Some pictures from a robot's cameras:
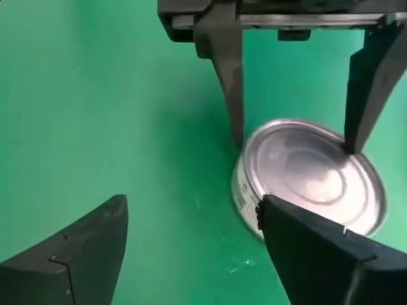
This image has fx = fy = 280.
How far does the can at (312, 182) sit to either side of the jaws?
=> 7.4 centimeters right
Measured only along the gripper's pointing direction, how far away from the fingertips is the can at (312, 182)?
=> 5.4 centimeters
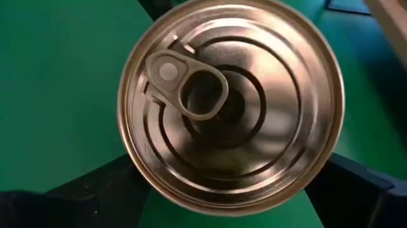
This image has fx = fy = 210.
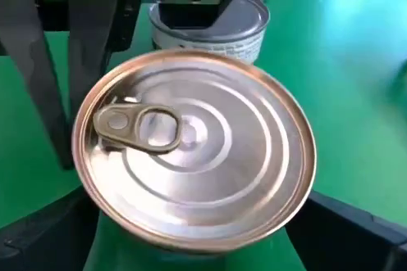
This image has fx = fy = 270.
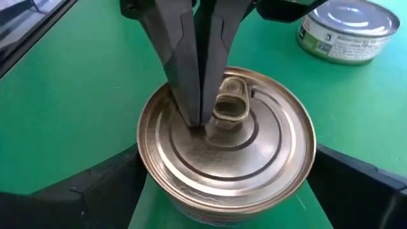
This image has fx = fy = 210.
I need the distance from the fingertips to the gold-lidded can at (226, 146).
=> 1.7 centimeters
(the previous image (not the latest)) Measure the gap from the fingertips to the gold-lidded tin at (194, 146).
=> 2.4 centimeters
